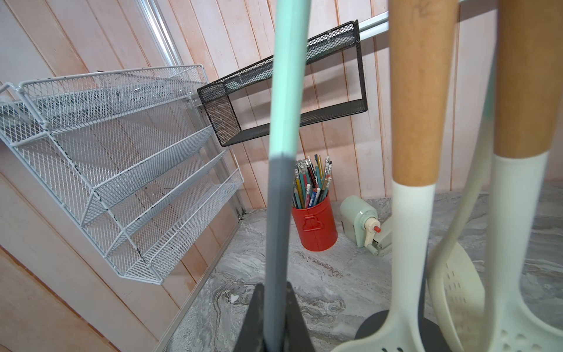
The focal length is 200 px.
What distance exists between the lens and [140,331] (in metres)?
0.425

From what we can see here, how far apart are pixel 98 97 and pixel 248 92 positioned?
307 mm

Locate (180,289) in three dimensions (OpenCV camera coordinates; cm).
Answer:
(-24.3, 26.1, 50.0)

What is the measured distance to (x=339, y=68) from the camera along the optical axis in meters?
0.450

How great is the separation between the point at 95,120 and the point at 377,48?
0.560 m

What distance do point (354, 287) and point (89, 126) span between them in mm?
540

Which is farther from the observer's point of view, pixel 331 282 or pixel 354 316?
pixel 331 282

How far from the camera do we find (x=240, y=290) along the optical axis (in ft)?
1.385

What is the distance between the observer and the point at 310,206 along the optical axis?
39.3 centimetres

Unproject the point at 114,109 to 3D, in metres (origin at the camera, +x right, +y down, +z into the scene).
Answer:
(-0.305, -0.125, 0.371)

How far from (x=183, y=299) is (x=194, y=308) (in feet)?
0.352

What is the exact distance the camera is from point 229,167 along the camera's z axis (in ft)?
2.110

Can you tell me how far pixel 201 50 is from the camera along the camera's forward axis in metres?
0.505

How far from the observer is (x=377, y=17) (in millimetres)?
365

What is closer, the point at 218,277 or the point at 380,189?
the point at 218,277

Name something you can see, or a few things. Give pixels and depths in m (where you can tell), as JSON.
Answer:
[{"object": "sharpener", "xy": [359, 213], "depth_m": 0.378}, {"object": "skimmer", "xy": [286, 122]}]

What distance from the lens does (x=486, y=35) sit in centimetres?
36.2

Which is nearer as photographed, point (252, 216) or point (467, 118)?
point (467, 118)
